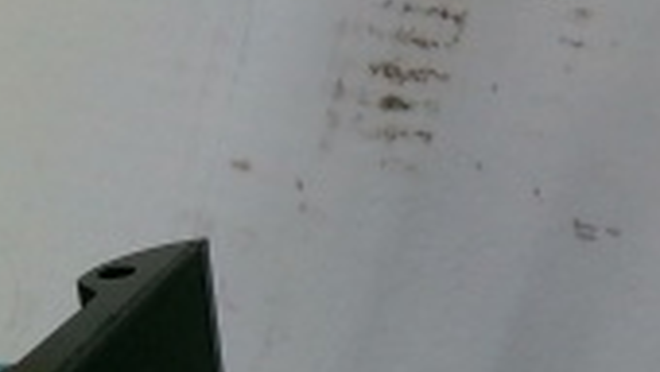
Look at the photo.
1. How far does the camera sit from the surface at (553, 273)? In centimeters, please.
Close to 28.0 cm.
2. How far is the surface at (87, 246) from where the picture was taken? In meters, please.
The depth is 0.335 m.
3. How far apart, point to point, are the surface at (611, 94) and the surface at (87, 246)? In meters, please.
I'd say 0.200 m.
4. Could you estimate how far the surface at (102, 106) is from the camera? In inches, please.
13.4 in.
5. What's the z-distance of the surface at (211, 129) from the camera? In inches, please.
I'd say 12.8 in.
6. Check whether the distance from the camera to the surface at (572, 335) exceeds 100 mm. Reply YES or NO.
YES.
